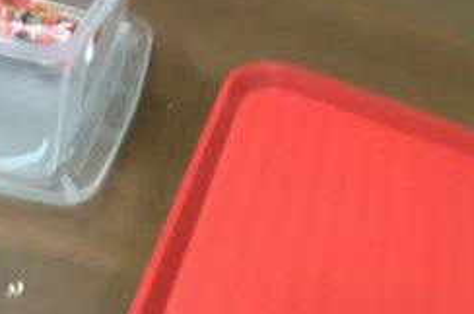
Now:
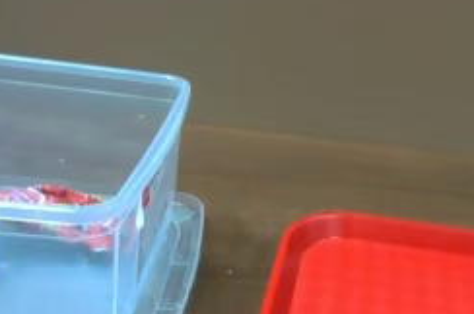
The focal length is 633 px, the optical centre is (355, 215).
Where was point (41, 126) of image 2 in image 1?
out of view
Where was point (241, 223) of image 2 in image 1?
[187, 57]
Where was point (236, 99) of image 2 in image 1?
out of view
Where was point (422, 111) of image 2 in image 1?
out of view
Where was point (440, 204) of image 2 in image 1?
[381, 70]
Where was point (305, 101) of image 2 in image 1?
out of view
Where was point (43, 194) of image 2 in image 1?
out of view
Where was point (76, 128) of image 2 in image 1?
out of view
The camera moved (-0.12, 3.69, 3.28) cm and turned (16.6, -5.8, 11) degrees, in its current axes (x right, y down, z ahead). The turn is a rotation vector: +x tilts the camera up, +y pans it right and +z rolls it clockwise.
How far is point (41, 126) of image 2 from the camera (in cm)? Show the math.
Match in image 1: out of view, so can't triangulate
Depth by eye ≈ 42.2 cm
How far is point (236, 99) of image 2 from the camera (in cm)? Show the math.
Match in image 1: out of view, so can't triangulate
Depth by eye ≈ 57.5 cm
